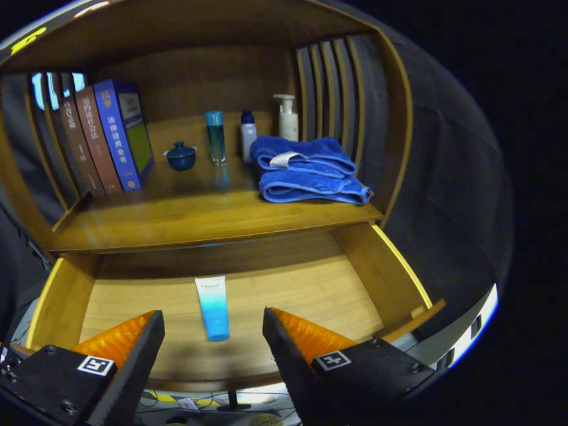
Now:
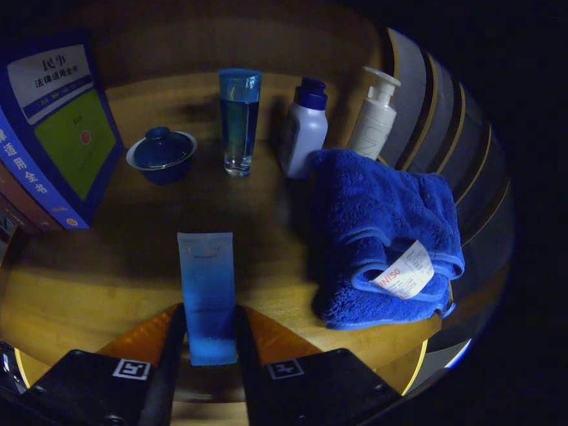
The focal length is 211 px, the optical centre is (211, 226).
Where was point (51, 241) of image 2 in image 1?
[114, 195]
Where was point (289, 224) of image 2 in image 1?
[245, 176]
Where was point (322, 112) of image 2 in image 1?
[253, 124]
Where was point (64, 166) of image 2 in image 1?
[133, 155]
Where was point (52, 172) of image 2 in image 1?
[129, 153]
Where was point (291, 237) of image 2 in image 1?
[246, 179]
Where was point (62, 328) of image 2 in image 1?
[121, 221]
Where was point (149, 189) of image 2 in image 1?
[174, 172]
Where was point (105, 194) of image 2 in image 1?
[148, 177]
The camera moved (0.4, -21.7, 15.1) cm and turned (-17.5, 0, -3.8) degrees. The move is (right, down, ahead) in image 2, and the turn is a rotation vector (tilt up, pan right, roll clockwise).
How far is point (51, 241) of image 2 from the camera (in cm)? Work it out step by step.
Match in image 1: (114, 195)
Lens distortion: too large to triangulate
Depth by eye ~ 19.5 cm
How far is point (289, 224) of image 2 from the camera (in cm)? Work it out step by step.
Match in image 1: (245, 176)
Lens distortion: too large to triangulate
Depth by eye ~ 19.0 cm
